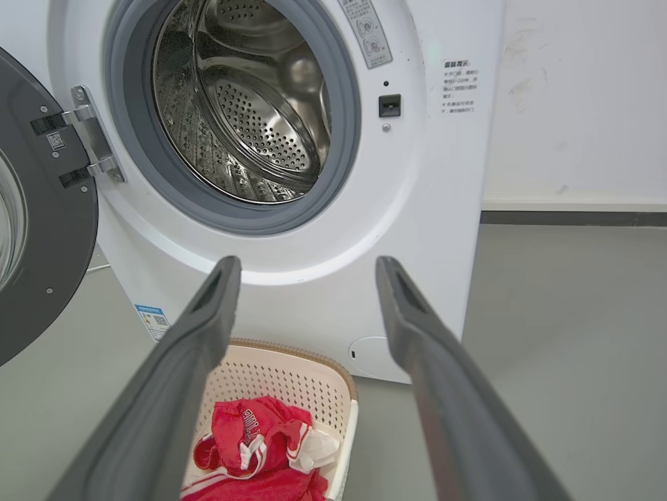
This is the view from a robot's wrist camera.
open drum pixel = 248,118
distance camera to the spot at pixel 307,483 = 0.467m
